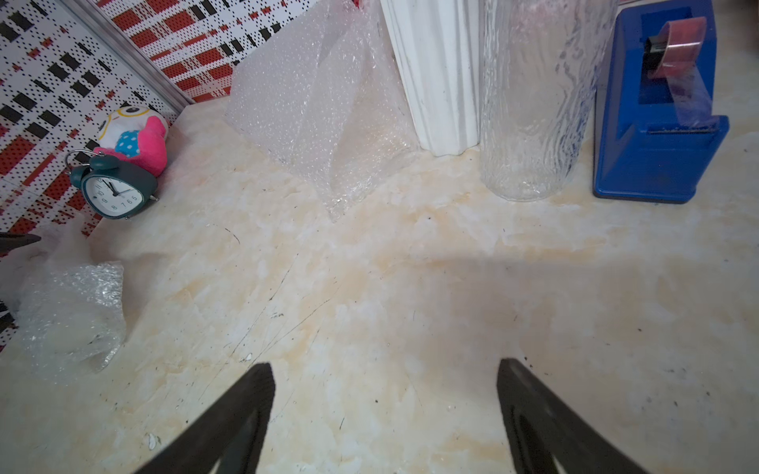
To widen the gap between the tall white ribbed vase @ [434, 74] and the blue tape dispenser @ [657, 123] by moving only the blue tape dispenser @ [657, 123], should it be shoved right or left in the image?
Right.
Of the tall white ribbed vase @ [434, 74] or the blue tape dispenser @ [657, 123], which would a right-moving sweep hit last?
The blue tape dispenser.
